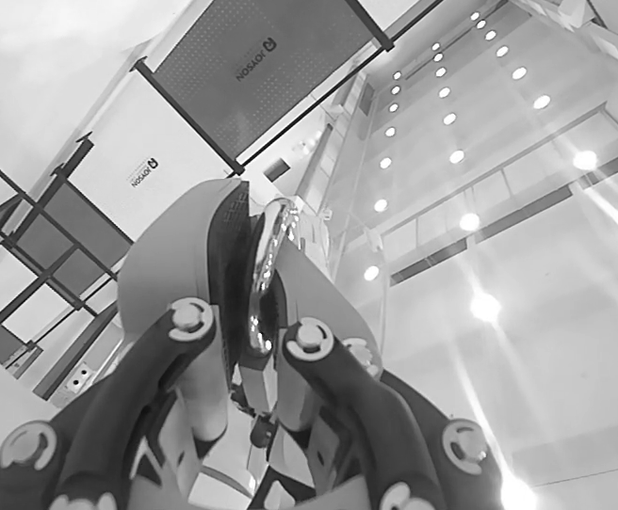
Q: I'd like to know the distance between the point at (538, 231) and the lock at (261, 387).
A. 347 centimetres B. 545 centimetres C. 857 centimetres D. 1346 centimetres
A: B
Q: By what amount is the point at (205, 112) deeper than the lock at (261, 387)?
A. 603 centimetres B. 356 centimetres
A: B
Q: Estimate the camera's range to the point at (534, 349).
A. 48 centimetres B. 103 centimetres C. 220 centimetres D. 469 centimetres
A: D
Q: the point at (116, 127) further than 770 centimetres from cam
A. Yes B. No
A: B
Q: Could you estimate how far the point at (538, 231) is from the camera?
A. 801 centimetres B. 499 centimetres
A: B
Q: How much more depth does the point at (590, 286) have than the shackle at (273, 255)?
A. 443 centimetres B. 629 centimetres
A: A
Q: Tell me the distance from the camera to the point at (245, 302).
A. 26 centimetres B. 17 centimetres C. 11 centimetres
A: C
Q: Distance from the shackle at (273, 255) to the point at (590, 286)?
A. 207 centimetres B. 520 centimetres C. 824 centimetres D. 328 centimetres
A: B
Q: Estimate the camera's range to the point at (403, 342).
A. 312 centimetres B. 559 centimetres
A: B
